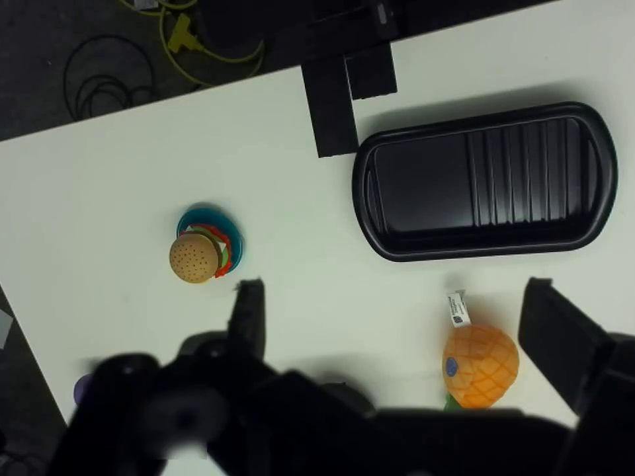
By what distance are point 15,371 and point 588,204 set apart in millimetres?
2674

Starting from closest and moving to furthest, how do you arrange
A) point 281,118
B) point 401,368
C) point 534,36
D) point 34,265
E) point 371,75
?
point 534,36
point 371,75
point 281,118
point 401,368
point 34,265

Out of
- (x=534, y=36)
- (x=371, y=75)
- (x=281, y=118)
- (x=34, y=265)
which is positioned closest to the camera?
(x=534, y=36)

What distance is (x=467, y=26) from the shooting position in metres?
0.486

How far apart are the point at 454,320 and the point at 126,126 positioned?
49.1cm

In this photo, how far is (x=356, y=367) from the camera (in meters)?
0.685

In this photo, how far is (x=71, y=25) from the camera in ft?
5.086

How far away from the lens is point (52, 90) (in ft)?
5.450

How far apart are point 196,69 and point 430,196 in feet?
3.802

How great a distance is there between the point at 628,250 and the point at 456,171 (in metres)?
0.198

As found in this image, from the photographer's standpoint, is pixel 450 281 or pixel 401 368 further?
pixel 401 368

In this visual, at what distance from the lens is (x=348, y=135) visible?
1.849ft

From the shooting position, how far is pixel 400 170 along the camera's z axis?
549 millimetres

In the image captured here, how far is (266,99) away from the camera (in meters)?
0.576

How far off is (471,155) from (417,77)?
0.100 m

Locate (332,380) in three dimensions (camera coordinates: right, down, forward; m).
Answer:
(0.021, 0.207, 0.706)

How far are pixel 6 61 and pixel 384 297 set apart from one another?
1723mm

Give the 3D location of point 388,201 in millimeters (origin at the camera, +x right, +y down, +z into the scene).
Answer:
(82, -43, 569)

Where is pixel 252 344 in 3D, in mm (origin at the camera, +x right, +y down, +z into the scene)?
(-17, 28, 126)

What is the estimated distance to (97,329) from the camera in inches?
31.95

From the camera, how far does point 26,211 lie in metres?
0.751

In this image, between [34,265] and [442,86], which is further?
[34,265]

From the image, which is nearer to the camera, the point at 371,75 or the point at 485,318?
the point at 371,75
